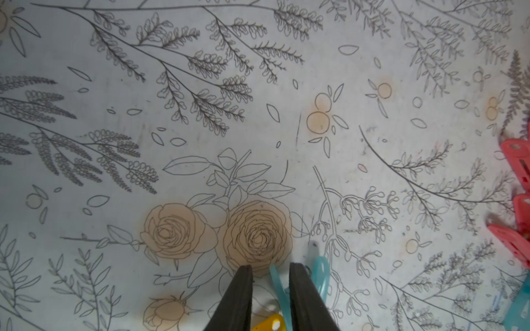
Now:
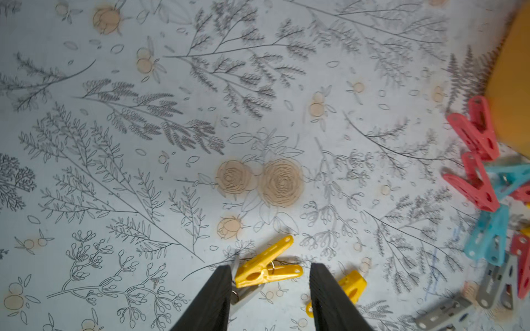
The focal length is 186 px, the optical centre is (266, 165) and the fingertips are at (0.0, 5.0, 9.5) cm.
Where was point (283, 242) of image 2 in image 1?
out of view
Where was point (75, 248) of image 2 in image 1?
out of view
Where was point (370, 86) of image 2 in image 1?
[402, 90]
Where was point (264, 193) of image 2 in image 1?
[227, 257]
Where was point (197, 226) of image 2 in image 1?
[106, 315]
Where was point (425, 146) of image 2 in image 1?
[469, 184]
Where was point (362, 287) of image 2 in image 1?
out of view
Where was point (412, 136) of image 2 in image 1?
[453, 169]
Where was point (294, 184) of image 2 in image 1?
[278, 241]
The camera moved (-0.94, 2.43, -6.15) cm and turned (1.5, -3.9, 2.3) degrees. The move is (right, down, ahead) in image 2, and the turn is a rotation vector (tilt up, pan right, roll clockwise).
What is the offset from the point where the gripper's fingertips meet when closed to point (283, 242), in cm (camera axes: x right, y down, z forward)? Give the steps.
In image 1: out of view, so can't triangulate
Depth ≈ 15.2 cm
Right of the camera ≈ 1.4 cm
Down from the camera ≈ 5.9 cm
Offset = (right, down, depth) − fingertips = (1.4, 5.9, 15.2) − (0.0, 5.0, 9.5) = (1.4, 0.9, 5.7) cm
Is that point where the fingertips would close? no
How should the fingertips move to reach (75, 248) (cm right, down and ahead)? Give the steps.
In image 1: out of view, so can't triangulate
Depth ≈ 14.2 cm
Right of the camera ≈ -14.6 cm
Down from the camera ≈ 6.0 cm
Offset = (right, down, depth) − fingertips = (-14.6, 6.0, 14.2) − (0.0, 5.0, 9.5) = (-14.6, 1.0, 4.7) cm
Is that point where the fingertips would close? no
